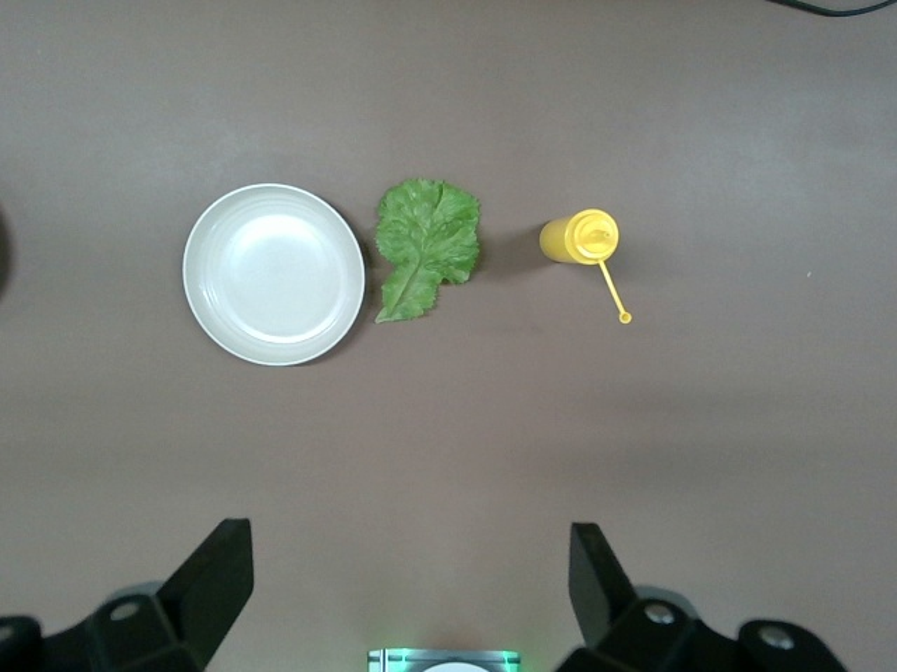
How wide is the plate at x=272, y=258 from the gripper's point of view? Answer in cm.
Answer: I'd put it at 20.1 centimeters.
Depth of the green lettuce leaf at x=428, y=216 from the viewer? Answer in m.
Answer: Around 0.586 meters.
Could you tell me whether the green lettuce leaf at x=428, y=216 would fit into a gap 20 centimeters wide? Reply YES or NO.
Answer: YES
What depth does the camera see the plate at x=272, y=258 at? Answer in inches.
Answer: Close to 23.9 inches.
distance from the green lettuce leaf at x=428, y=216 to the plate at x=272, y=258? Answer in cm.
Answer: Somewhere around 18.2 centimeters.
